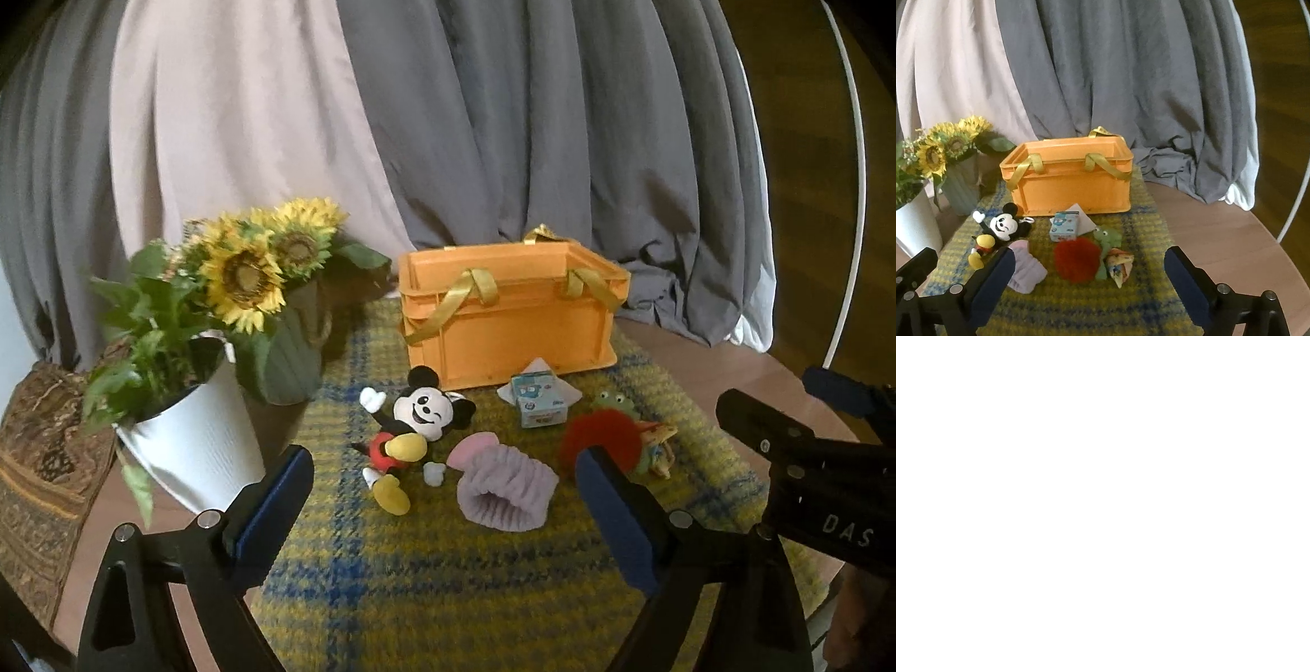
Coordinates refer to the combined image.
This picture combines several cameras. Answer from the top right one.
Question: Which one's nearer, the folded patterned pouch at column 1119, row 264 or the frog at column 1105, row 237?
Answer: the folded patterned pouch

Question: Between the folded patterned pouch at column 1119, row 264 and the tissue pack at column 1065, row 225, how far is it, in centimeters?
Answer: 13.7 cm

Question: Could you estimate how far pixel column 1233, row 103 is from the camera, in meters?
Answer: 0.390 m

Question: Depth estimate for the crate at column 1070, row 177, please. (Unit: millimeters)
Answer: 411 mm

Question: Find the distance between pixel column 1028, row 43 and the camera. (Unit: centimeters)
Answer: 41.8 cm

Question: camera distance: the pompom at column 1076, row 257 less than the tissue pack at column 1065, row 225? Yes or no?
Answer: yes

